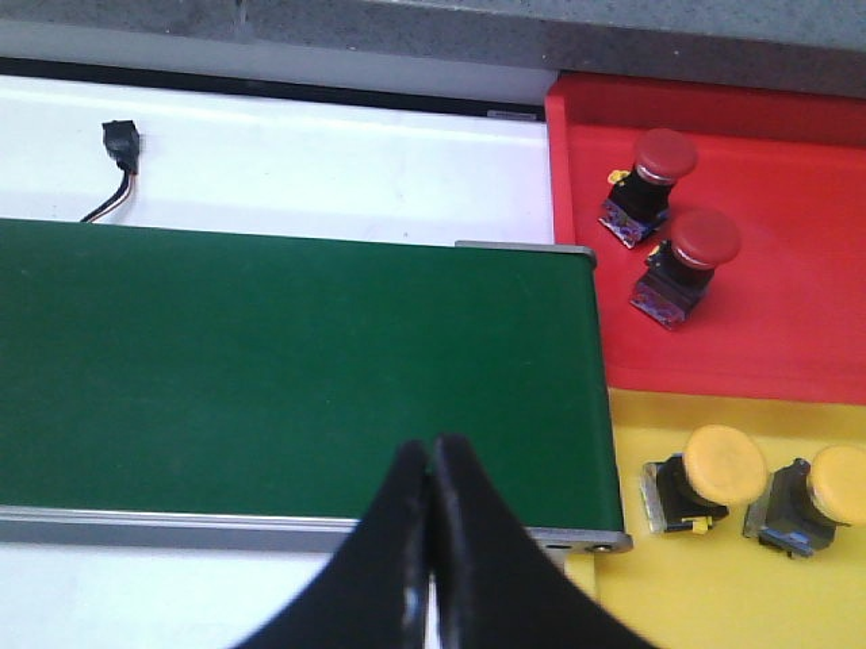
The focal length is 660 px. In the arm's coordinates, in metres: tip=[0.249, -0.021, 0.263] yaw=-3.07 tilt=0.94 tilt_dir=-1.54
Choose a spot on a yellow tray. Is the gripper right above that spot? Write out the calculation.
Yellow tray: pixel (686, 588)
Going straight down, the gripper lands: below the image
Error right in the image ≈ 0.137 m
Error up in the image ≈ 0.031 m
Image right, in the arm's axes = (cos(yaw), sin(yaw)) = (cos(-3.07), sin(-3.07)) = (-0.997, -0.072)
Image up, in the arm's axes = (-sin(yaw), cos(yaw)) = (0.072, -0.997)
Move = error right · image right + error up · image up = 0.137 · (-0.997, -0.072) + 0.031 · (0.072, -0.997) = (-0.134, -0.041) m
New position = tip + move = (0.249, -0.021) + (-0.134, -0.041) = (0.115, -0.062) m
Distance to move = √((-0.134)² + (-0.041)²) = 0.140 m
Lined up (within 0.02 m)? 0.140 ≥ 0.02, so no
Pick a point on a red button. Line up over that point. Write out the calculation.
Red button: pixel (666, 152)
Going straight down, the gripper lands: below the image
Error right in the image ≈ 0.145 m
Error up in the image ≈ 0.256 m
Image right, in the arm's axes = (cos(yaw), sin(yaw)) = (cos(-3.07), sin(-3.07)) = (-0.997, -0.072)
Image up, in the arm's axes = (-sin(yaw), cos(yaw)) = (0.072, -0.997)
Move = error right · image right + error up · image up = 0.145 · (-0.997, -0.072) + 0.256 · (0.072, -0.997) = (-0.126, -0.266) m
New position = tip + move = (0.249, -0.021) + (-0.126, -0.266) = (0.123, -0.287) m
Distance to move = √((-0.126)² + (-0.266)²) = 0.294 m
Already lined up (within 0.02 m)? 0.294 ≥ 0.02, so no
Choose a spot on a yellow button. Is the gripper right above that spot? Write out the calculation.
Yellow button: pixel (725, 467)
Going straight down, the gripper lands: below the image
Error right in the image ≈ 0.136 m
Error up in the image ≈ 0.068 m
Image right, in the arm's axes = (cos(yaw), sin(yaw)) = (cos(-3.07), sin(-3.07)) = (-0.997, -0.072)
Image up, in the arm's axes = (-sin(yaw), cos(yaw)) = (0.072, -0.997)
Move = error right · image right + error up · image up = 0.136 · (-0.997, -0.072) + 0.068 · (0.072, -0.997) = (-0.131, -0.078) m
New position = tip + move = (0.249, -0.021) + (-0.131, -0.078) = (0.118, -0.099) m
Distance to move = √((-0.131)² + (-0.078)²) = 0.152 m
Lined up (within 0.02 m)? 0.152 ≥ 0.02, so no
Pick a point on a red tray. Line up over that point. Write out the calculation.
Red tray: pixel (777, 331)
Going straight down, the gripper lands: below the image
Error right in the image ≈ 0.227 m
Error up in the image ≈ 0.182 m
Image right, in the arm's axes = (cos(yaw), sin(yaw)) = (cos(-3.07), sin(-3.07)) = (-0.997, -0.072)
Image up, in the arm's axes = (-sin(yaw), cos(yaw)) = (0.072, -0.997)
Move = error right · image right + error up · image up = 0.227 · (-0.997, -0.072) + 0.182 · (0.072, -0.997) = (-0.213, -0.198) m
New position = tip + move = (0.249, -0.021) + (-0.213, -0.198) = (0.036, -0.219) m
Distance to move = √((-0.213)² + (-0.198)²) = 0.291 m
Already lined up (within 0.02 m)? 0.291 ≥ 0.02, so no
